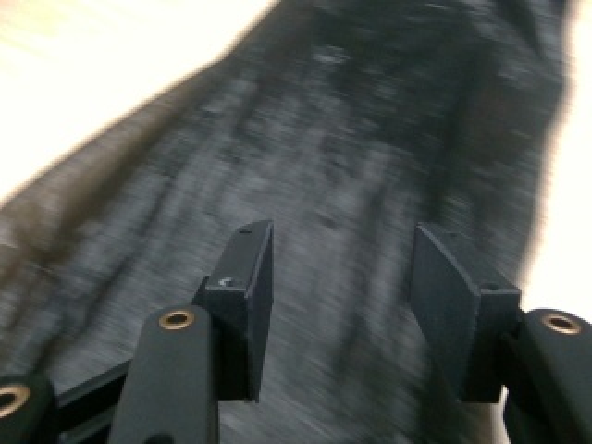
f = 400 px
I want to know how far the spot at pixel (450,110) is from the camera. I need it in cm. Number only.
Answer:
24.7
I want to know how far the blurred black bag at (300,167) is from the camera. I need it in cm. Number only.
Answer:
22.2
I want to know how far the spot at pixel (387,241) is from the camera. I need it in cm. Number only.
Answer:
19.6
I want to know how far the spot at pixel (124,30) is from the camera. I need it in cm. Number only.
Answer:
29.3
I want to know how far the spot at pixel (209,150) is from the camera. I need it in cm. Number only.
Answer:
22.8
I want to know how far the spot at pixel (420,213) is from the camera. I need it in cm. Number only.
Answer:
20.5
